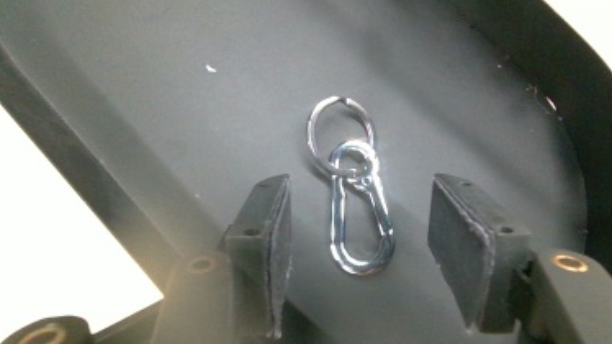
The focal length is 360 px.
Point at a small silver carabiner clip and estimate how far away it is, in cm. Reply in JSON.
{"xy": [360, 177], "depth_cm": 13.8}
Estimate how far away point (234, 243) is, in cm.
6.9
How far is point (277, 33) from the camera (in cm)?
14.7
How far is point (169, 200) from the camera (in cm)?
13.5
